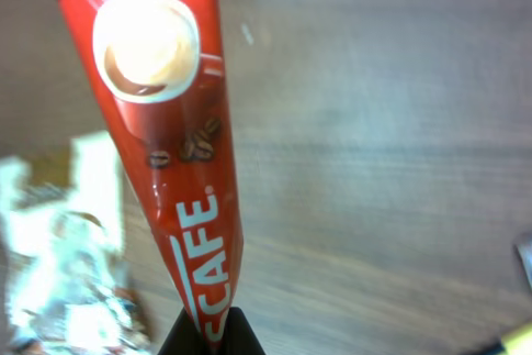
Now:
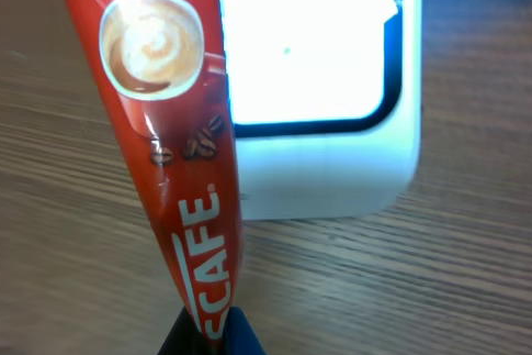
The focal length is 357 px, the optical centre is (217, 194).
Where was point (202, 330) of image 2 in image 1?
on the gripper
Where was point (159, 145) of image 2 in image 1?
moved
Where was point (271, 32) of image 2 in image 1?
out of view
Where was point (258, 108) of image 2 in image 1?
out of view
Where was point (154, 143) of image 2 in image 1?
moved
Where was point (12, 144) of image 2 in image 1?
out of view
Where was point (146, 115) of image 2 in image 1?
moved
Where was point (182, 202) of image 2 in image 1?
moved
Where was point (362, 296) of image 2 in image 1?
[343, 18]
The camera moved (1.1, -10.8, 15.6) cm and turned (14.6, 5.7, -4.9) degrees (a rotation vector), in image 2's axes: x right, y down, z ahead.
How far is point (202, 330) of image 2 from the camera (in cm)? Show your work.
Match in image 1: it moves with the camera, so can't triangulate
Depth by eye ≈ 8.0 cm
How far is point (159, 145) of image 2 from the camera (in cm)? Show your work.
Match in image 1: it moved, so can't triangulate
Depth by eye ≈ 6.5 cm
